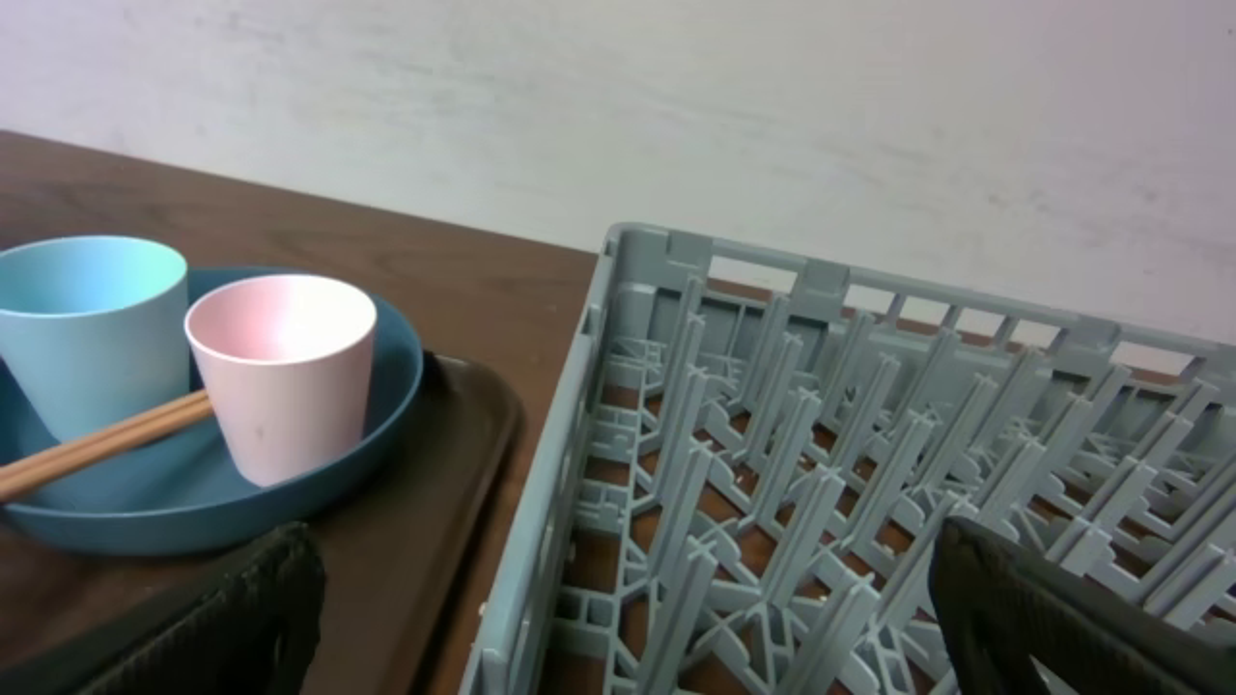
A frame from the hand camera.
Suppose the pink cup seen at (280,327) is rotated so it points at the light-blue cup seen at (91,288). Does it then point left or right in the camera's view?
left
To carry something from the light-blue cup seen at (91,288) over to the pink cup seen at (280,327), which direction in the camera image does the arm travel, right or left?
right
For someone facing the lens head-on, which arm, left or right, would have to reach across their body to touch the dark-blue plate seen at (157,522)?
left
